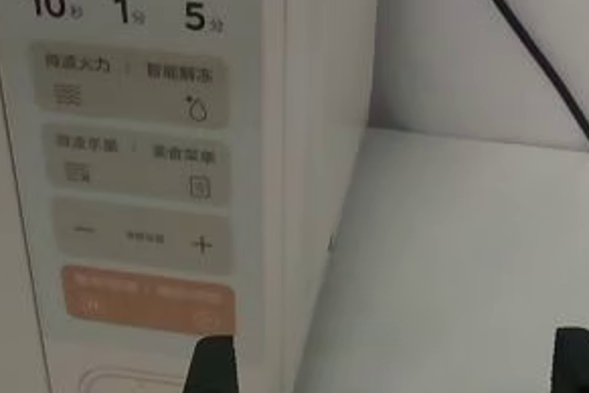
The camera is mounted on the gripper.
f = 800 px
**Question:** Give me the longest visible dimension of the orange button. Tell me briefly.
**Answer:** The longest measurement of the orange button is around 5.9 centimetres.

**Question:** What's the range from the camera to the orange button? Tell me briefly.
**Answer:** The orange button appears at a camera distance of 26.5 centimetres.

